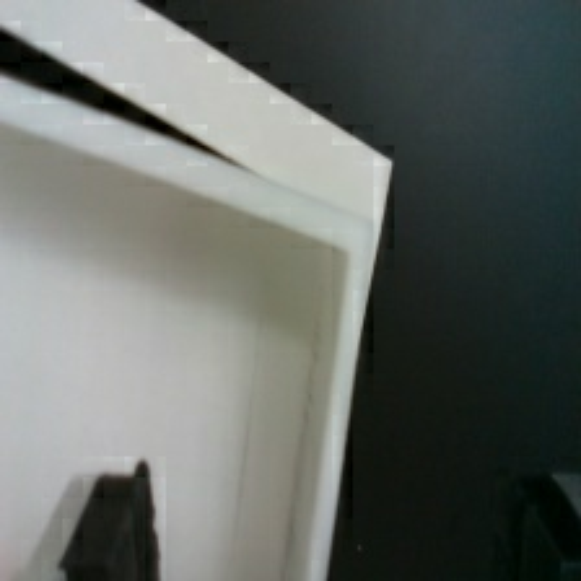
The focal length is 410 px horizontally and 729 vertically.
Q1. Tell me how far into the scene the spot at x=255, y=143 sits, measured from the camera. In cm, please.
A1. 16.3 centimetres

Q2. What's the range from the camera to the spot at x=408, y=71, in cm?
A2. 19.7 centimetres

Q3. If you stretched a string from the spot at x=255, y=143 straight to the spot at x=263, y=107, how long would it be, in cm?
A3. 0.9 centimetres

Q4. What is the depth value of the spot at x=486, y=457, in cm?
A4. 21.9 centimetres

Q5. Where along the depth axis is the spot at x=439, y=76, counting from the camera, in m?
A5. 0.200 metres

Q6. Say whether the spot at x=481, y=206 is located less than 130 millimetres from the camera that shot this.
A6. no

